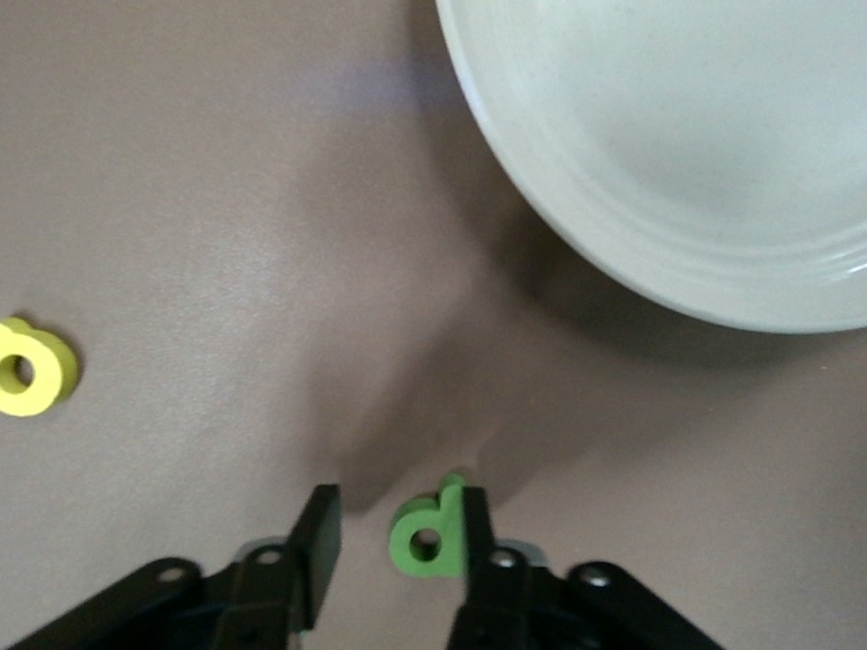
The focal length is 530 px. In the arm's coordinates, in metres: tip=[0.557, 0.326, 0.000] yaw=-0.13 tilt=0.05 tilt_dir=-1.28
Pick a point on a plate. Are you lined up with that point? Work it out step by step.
Plate: at (684, 136)
Going straight down, the gripper lands at: (402, 517)
Offset right in the image ≈ 0.082 m
Offset up in the image ≈ 0.114 m
Image right, in the arm's axes = (cos(yaw), sin(yaw)) = (cos(-0.13), sin(-0.13)) = (0.992, -0.130)
Image up, in the arm's axes = (-sin(yaw), cos(yaw)) = (0.130, 0.992)
Move = offset right × image right + offset up × image up = 0.082 × (0.992, -0.130) + 0.114 × (0.130, 0.992) = (0.096, 0.102) m
New position = tip + move = (0.557, 0.326) + (0.096, 0.102) = (0.653, 0.428) m
Distance to move = √(0.096² + 0.102²) = 0.140 m
Lined up (within 0.02 m)? 0.140 ≥ 0.02, so no
